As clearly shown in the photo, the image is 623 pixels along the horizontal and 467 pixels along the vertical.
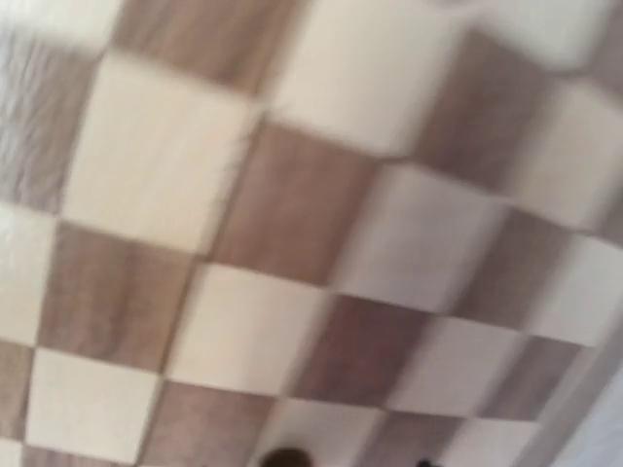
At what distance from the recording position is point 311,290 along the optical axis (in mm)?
104

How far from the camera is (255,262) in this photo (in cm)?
9.8

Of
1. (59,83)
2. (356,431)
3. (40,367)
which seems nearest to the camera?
(59,83)

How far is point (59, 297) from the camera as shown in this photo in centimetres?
9.2

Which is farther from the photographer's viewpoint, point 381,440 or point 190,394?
point 381,440

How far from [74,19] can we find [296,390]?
91 millimetres

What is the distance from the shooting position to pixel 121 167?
0.084 meters

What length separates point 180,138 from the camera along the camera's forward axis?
0.084 m

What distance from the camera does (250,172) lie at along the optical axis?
0.089 m

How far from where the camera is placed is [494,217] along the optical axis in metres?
0.107

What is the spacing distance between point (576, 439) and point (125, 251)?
0.212 meters

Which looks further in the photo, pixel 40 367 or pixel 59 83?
pixel 40 367

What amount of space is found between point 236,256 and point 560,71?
0.077m

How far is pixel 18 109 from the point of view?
0.075 meters

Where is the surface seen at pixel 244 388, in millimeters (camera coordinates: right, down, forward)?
(-14, 36, 112)

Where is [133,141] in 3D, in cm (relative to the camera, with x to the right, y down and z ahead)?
(-3.0, -1.6, 8.2)

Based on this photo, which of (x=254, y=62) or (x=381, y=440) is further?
(x=381, y=440)

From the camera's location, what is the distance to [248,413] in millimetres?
116

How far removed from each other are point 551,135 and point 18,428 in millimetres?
140

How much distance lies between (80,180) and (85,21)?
0.027 metres

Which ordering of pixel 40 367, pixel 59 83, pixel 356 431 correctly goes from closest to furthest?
pixel 59 83
pixel 40 367
pixel 356 431

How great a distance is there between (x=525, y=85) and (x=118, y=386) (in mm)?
108

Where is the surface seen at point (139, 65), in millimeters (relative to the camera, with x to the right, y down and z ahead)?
(-27, -27, 77)
